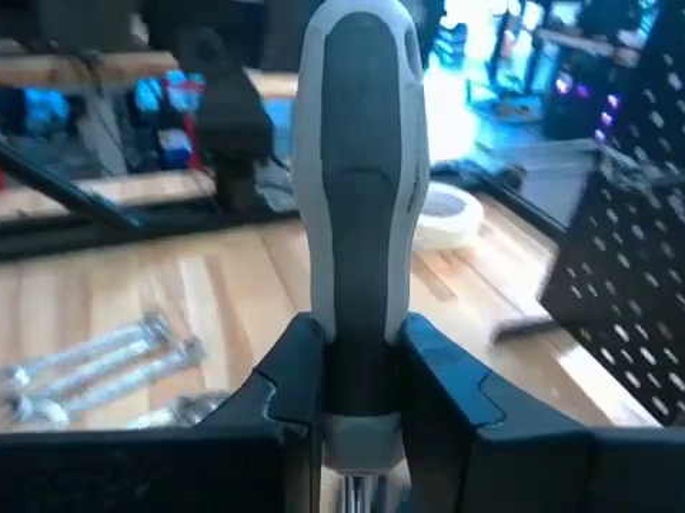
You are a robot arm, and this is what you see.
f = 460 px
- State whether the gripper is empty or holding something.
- Holding something
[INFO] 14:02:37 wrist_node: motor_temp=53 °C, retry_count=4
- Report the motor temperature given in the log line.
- The motor temperature in the log line is 53 °C.
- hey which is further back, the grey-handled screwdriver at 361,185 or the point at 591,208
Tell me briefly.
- Probably the point at 591,208.
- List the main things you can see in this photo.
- There is a grey-handled tool held in a dark gripper, several silver wrenches, a roll of white tape, a wooden work surface and a dark perforated panel.
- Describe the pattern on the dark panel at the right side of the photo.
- It is covered in rows of small, elongated holes that look light against the dark surface.
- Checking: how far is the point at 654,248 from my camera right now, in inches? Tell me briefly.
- The depth is 13.5 inches.
